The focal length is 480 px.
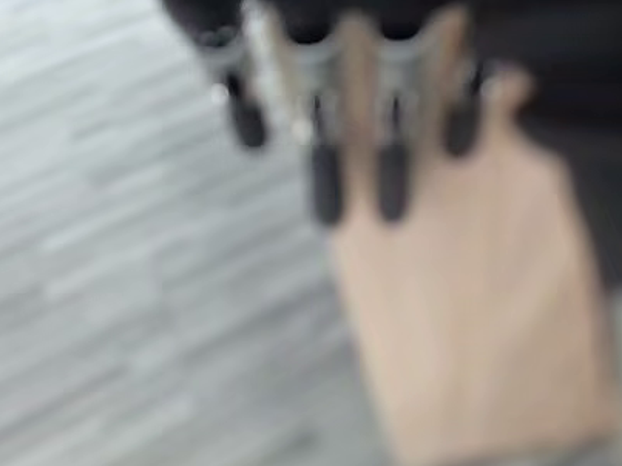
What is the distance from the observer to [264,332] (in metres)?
0.547

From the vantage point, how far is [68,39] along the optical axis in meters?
1.132

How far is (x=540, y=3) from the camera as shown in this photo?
0.063 metres

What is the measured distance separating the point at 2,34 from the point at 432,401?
1.286 metres

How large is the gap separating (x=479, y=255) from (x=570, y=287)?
0.185ft

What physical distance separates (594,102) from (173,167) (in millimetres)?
771

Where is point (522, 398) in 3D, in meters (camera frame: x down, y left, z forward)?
(0.115, -0.146, 0.309)

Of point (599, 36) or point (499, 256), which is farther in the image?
point (499, 256)

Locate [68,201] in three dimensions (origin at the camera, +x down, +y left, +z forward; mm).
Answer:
(-42, 360, 791)

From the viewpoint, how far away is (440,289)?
223 millimetres

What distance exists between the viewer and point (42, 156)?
88.5cm

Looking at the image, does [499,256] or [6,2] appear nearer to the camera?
[499,256]

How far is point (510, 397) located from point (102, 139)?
79.1cm

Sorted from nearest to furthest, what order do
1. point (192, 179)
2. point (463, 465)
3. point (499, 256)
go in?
point (499, 256) < point (463, 465) < point (192, 179)

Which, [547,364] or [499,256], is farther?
[547,364]

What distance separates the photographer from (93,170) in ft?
2.723

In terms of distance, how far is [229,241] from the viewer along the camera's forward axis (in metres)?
0.658

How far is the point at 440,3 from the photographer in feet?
0.278

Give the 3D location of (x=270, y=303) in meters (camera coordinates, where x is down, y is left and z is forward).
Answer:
(0.084, 0.047, 0.574)

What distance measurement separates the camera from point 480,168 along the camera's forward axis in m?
0.173

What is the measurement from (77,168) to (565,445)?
799mm

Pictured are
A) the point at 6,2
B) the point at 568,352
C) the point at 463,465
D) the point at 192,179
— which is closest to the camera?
the point at 568,352
